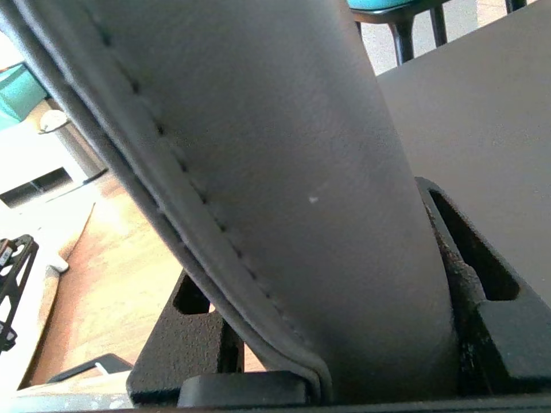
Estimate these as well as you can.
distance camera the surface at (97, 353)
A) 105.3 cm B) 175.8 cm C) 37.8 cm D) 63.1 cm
A)
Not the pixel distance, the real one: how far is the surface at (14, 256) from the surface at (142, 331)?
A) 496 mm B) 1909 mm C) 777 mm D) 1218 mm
A)
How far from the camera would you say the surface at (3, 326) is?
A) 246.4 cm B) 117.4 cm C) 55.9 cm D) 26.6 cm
C)
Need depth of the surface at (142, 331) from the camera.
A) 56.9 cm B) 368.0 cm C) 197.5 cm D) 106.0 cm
D)
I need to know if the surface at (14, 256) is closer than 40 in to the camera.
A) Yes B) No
A)
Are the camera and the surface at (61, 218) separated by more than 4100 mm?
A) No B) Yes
A)
